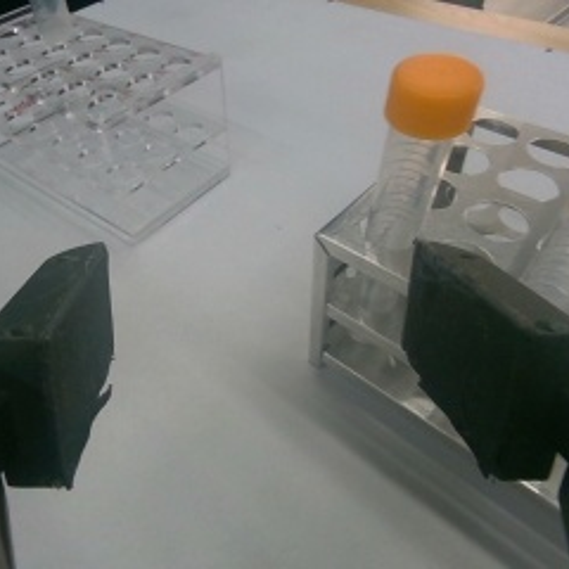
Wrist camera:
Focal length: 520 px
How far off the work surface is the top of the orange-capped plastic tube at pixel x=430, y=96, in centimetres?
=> Measured up from the work surface, the highest point of the orange-capped plastic tube at pixel x=430, y=96 is at 12.7 cm.
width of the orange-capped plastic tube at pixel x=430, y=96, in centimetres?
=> For the orange-capped plastic tube at pixel x=430, y=96, the width is 2.0 cm.
